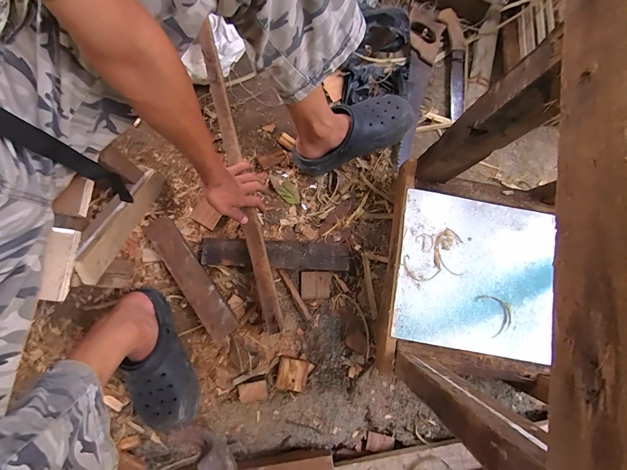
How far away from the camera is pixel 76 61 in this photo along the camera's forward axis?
0.342 meters

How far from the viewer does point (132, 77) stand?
12.99 inches

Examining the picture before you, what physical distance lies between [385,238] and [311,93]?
34.8 centimetres

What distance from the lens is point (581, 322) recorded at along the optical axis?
0.201 metres

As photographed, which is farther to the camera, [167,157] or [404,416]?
[167,157]

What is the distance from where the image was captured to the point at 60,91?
0.348m

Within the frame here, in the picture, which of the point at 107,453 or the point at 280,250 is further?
the point at 280,250

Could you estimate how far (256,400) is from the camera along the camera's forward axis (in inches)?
26.04

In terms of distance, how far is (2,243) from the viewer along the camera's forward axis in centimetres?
36.4

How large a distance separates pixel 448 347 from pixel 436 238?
20.2 centimetres

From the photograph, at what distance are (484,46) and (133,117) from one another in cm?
83.2

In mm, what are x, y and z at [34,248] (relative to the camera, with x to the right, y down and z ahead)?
(-342, 17, 395)

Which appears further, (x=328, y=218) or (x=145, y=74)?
(x=328, y=218)

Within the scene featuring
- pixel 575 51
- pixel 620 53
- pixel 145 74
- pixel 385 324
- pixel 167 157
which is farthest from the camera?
pixel 167 157

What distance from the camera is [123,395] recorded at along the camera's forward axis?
2.163ft

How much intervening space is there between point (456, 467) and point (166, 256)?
2.339ft

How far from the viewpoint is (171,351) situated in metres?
0.618

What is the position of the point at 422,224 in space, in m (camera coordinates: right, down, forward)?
(0.210, -0.021, 0.622)

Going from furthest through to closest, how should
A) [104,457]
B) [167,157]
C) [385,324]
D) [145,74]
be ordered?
[167,157], [385,324], [104,457], [145,74]

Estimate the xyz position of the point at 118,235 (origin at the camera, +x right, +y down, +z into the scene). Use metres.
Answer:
(-0.356, 0.001, 0.588)

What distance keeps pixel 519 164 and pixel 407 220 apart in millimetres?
390

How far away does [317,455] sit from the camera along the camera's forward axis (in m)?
0.610

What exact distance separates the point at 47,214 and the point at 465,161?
60.3cm
